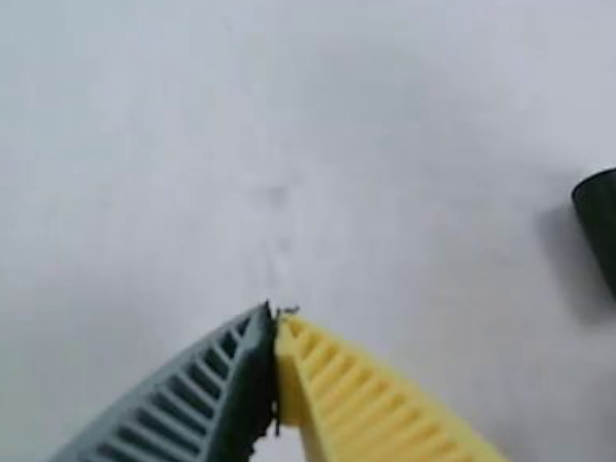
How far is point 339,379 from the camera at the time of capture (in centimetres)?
10.9

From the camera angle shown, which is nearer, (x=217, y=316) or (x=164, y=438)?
(x=164, y=438)

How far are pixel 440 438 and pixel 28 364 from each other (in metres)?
0.12

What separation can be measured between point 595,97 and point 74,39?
16.6cm

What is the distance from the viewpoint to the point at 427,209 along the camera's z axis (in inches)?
8.04

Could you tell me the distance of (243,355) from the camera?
0.368 ft

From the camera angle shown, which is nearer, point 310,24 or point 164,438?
point 164,438

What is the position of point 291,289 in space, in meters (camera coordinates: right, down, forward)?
(-0.004, 0.015, 0.192)

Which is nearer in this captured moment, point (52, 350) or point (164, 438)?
point (164, 438)

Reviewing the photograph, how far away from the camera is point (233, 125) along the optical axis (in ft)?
0.71

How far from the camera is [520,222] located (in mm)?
203

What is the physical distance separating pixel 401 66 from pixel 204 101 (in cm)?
6.4

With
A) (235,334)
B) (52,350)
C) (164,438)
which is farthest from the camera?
(52,350)

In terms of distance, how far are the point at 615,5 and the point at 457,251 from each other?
0.11m

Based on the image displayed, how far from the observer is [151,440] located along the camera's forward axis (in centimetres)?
9.1

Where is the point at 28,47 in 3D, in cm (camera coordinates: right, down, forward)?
(-8.8, -5.8, 22.7)

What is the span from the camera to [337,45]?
232 mm

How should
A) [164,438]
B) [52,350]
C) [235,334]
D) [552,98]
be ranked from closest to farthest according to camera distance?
[164,438], [235,334], [52,350], [552,98]

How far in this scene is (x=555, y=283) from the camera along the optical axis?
19.5 centimetres

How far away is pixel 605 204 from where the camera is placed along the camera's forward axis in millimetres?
192

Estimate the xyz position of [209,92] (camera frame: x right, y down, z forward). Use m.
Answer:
(-0.030, -0.043, 0.221)
